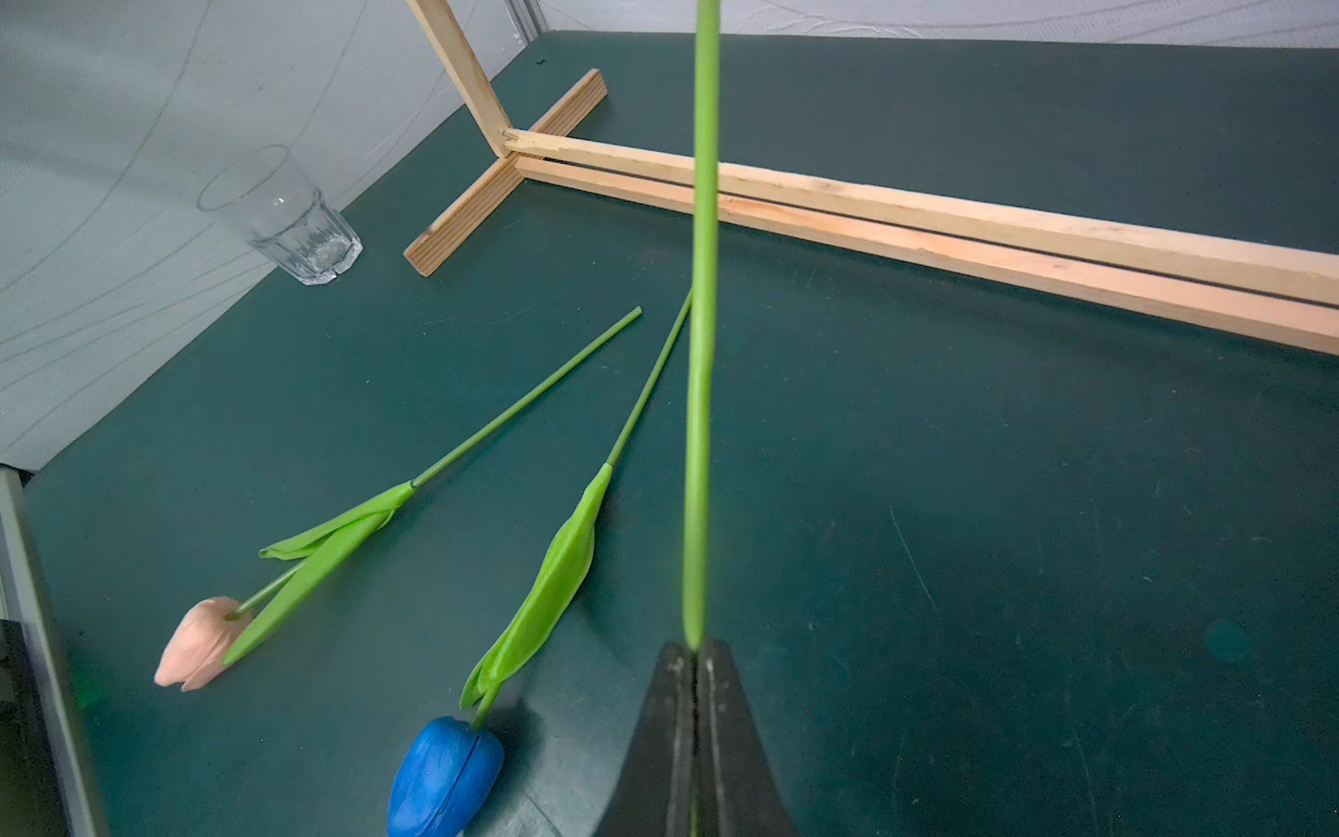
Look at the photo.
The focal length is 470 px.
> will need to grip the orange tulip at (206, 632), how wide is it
2.8 cm
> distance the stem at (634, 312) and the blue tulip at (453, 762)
24.9 cm
